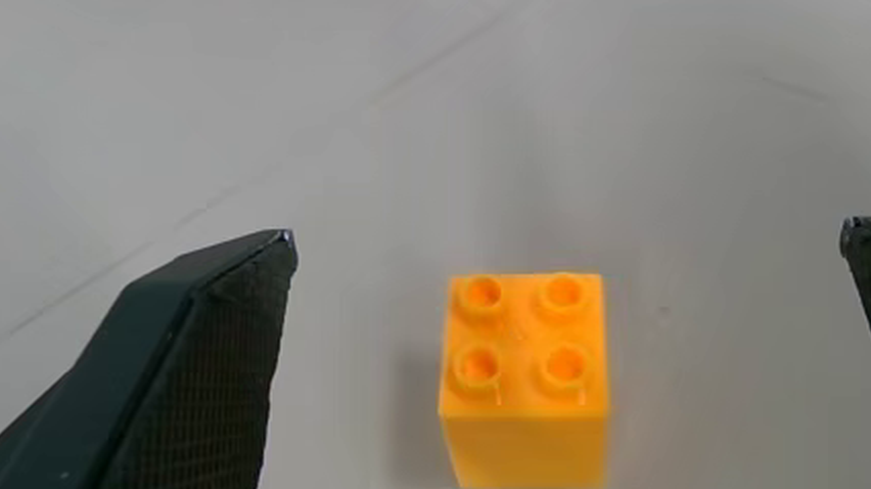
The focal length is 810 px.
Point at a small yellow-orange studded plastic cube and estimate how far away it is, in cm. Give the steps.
Pixel: (526, 377)
Edge pixels: (440, 381), (608, 381)
Apparent size = 608 - 440 = 168 px
Real size ≈ 3.1 cm
Distance from the camera = focal length × real size / apparent size = 810 × 3.1 / 168 = 14.9 cm
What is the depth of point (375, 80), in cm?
26.3
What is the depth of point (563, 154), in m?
0.235
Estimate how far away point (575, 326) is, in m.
0.153
